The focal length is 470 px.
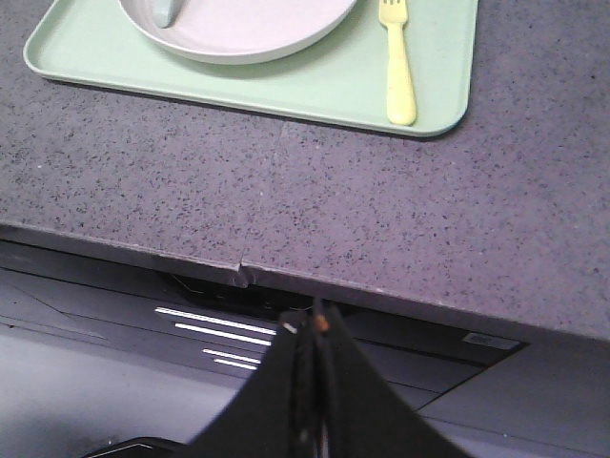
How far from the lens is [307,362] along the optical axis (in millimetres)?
89

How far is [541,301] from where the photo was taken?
0.300 metres

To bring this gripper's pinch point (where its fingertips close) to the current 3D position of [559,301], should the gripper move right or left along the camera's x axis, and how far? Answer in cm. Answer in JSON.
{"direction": "right", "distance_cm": 15.9}

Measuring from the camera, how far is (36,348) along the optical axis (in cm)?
111.6

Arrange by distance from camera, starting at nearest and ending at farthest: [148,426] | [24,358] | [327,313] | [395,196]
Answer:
1. [327,313]
2. [395,196]
3. [148,426]
4. [24,358]

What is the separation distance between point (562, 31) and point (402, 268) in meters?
0.263

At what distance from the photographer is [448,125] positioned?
1.144 feet

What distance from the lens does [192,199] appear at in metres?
0.347

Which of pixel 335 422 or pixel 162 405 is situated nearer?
pixel 335 422

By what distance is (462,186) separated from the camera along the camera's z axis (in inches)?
13.39

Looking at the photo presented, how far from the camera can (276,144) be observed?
0.366m

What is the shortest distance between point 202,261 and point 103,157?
0.405 ft

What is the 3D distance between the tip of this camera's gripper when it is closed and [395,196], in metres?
0.237

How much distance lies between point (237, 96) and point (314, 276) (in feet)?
0.548

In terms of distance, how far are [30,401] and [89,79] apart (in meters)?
0.962

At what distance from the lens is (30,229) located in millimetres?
344

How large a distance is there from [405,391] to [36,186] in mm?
583

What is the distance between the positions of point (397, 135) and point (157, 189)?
0.188 metres

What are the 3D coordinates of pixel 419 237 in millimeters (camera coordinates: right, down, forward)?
(81, 13, 324)

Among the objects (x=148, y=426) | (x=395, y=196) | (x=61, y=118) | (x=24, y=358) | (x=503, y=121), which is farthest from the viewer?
(x=24, y=358)

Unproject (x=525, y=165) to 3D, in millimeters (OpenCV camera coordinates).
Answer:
(163, -38, 345)

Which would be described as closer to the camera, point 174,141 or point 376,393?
point 376,393

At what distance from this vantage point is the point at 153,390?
1.065 metres

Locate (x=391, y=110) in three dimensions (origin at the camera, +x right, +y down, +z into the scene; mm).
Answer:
(70, -84, 367)

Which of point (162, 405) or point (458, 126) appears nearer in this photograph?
point (458, 126)

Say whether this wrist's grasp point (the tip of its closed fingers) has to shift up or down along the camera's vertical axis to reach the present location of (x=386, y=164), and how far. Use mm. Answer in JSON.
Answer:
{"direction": "up", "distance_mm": 72}

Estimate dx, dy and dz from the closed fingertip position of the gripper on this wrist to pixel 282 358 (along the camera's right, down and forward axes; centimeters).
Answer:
(-0.7, -0.5, -2.8)
